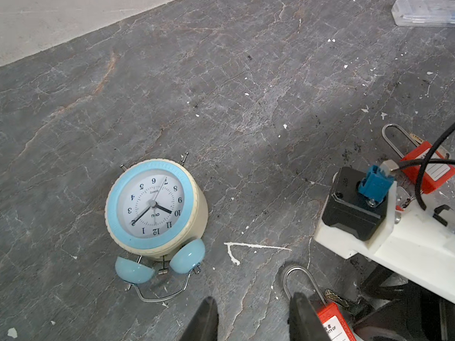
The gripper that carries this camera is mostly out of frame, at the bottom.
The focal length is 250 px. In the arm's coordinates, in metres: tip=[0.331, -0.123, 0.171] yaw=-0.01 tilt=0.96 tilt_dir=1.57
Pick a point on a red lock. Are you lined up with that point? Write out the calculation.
Red lock: pixel (440, 171)
Spot straight below the gripper: (252, 315)
Gap right in the image ≈ 0.209 m
Gap up in the image ≈ 0.130 m
Image right, in the arm's axes = (cos(yaw), sin(yaw)) = (cos(-0.01), sin(-0.01)) = (1.000, -0.010)
Image up, in the arm's axes = (-sin(yaw), cos(yaw)) = (0.010, 1.000)
Move = gap right × image right + gap up × image up = 0.209 × (1.000, -0.010) + 0.130 × (0.010, 1.000) = (0.210, 0.128) m
New position = tip + move = (0.331, -0.123) + (0.210, 0.128) = (0.541, 0.005) m
Distance to move = √(0.210² + 0.128²) = 0.246 m
Lined up (within 0.02 m)? 0.246 ≥ 0.02, so no
